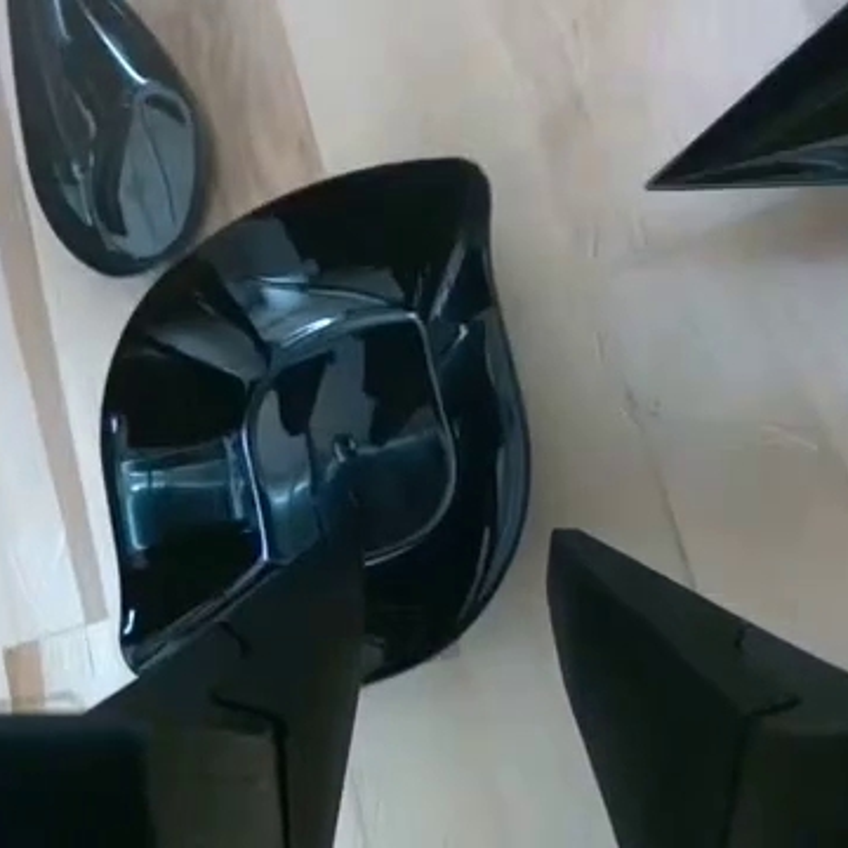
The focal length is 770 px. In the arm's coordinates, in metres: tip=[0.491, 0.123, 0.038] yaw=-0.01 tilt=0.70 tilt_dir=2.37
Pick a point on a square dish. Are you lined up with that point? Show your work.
Square dish: at (316, 425)
Where the gripper would land if lowered vertically: (460, 559)
Error right in the picture ≈ -0.021 m
Error up in the picture ≈ 0.020 m
Picture right, in the arm's axes = (cos(yaw), sin(yaw)) = (cos(-0.01), sin(-0.01)) = (1.000, -0.010)
Picture up, in the arm's axes = (-sin(yaw), cos(yaw)) = (0.010, 1.000)
Move = error right · picture right + error up · picture up = -0.021 · (1.000, -0.010) + 0.020 · (0.010, 1.000) = (-0.021, 0.020) m
New position = tip + move = (0.491, 0.123) + (-0.021, 0.020) = (0.470, 0.143) m
Length of the move = √((-0.021)² + 0.020²) = 0.029 m
Lined up (within 0.02 m)? 0.029 ≥ 0.02, so no
